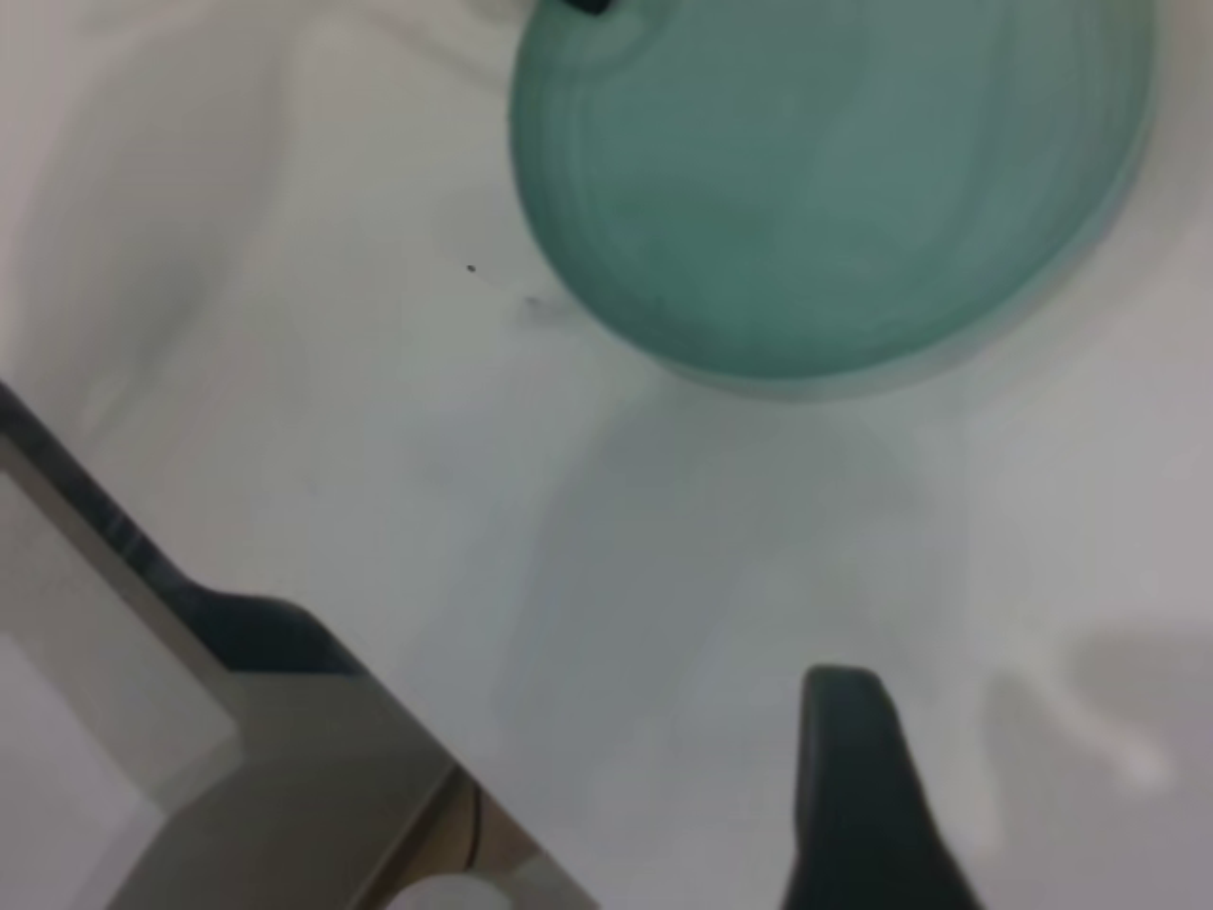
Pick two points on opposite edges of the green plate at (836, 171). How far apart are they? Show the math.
Actual span ≈ 18.7 cm
Edge pixels: (520, 200), (1122, 200)
Apparent span = 1122 − 520 = 602 px
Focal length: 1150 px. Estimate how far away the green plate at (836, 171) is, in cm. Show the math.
Distance from the camera = focal length × actual span / apparent span = 1150 × 18.7 / 602 = 35.7 cm
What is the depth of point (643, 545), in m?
0.376
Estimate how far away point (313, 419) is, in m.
0.439
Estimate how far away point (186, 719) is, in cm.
86.9
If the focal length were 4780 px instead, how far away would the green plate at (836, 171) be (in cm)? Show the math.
Distance from the camera = focal length × actual span / apparent span = 4780 × 18.7 / 602 = 148.5 cm
